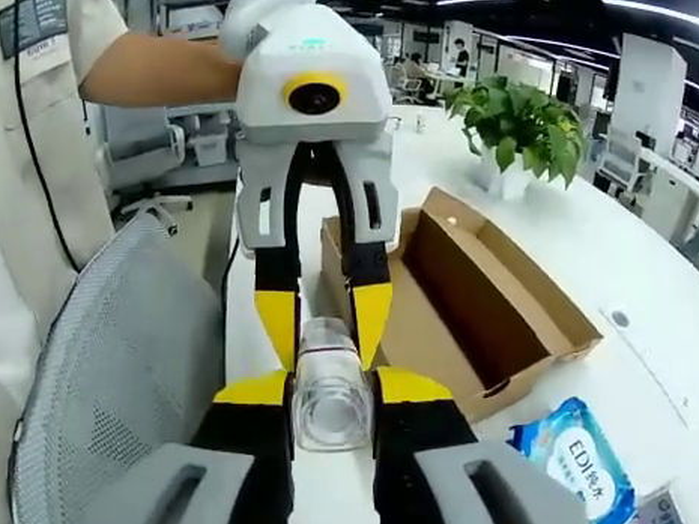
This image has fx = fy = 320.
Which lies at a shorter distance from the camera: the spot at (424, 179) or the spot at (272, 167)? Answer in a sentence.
Comparing how far the spot at (424, 179) and the spot at (272, 167) are from the camera, the nearer is the spot at (272, 167).
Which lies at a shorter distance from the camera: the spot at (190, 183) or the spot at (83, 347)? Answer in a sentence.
Comparing how far the spot at (190, 183) and the spot at (83, 347) are from the camera, the nearer is the spot at (83, 347).
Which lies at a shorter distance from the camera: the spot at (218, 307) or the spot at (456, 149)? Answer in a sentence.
Comparing how far the spot at (218, 307) and the spot at (456, 149) are from the camera, the nearer is the spot at (218, 307).
